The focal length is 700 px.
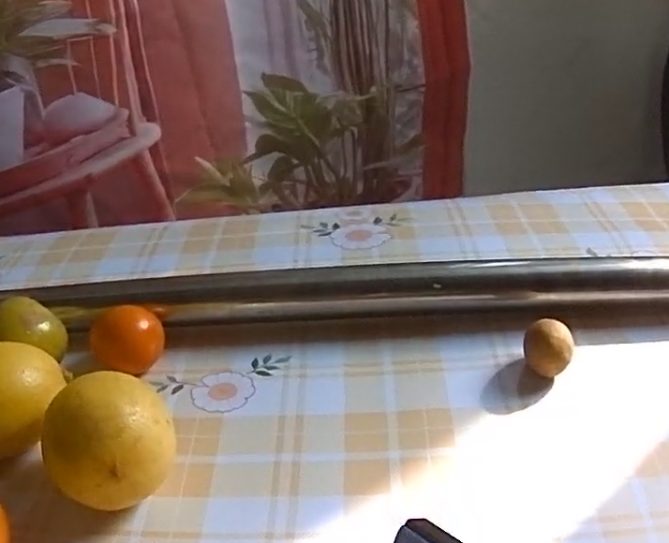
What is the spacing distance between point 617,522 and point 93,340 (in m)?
0.265

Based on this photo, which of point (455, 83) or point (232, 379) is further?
point (455, 83)

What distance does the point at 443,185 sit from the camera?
109.9 cm

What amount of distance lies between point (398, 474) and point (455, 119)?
2.789ft

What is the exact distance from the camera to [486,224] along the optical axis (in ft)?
1.537

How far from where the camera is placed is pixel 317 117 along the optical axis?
0.915 metres

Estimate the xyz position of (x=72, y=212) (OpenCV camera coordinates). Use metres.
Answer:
(-0.294, -0.071, 0.757)

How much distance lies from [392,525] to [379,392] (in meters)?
0.078

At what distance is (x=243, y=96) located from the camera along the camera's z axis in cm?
84.7

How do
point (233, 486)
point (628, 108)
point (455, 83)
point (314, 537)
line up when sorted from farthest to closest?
point (628, 108) → point (455, 83) → point (233, 486) → point (314, 537)

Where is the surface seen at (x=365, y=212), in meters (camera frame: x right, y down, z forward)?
(0.023, -0.042, 0.497)

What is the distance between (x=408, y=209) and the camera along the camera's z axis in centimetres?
49.8

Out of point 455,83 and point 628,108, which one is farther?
point 628,108

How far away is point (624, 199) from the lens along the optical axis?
499 mm

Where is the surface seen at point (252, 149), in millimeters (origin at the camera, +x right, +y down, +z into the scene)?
(-101, -157, 887)

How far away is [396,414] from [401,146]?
0.735 meters

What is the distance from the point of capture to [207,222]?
501mm

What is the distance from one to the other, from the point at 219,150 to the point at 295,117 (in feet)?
0.367

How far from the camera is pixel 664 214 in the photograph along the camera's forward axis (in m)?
0.474

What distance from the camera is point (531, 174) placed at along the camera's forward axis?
4.707 feet

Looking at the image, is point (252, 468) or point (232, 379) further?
point (232, 379)

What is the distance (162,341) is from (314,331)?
0.080 metres

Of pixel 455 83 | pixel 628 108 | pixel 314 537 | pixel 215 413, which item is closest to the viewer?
pixel 314 537
